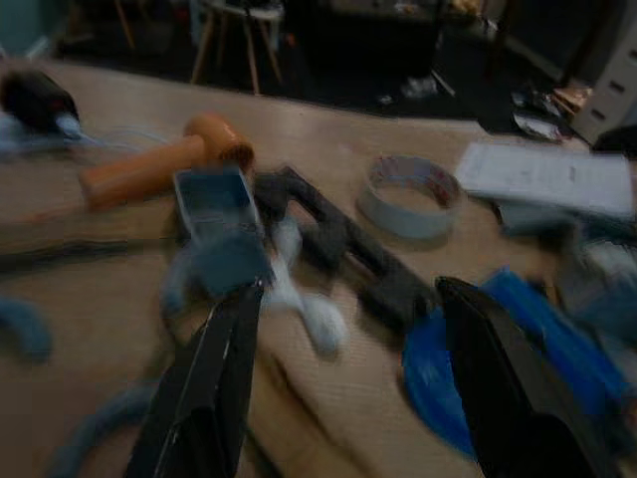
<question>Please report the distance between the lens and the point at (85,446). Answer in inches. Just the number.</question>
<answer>7.4</answer>
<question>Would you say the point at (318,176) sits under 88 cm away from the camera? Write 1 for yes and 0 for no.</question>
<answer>1</answer>
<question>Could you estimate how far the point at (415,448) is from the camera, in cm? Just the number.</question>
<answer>21.0</answer>
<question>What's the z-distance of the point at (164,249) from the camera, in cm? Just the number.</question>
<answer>29.3</answer>
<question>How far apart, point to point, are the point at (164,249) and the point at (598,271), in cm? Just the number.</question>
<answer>29.9</answer>
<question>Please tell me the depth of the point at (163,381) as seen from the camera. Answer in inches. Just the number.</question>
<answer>2.9</answer>
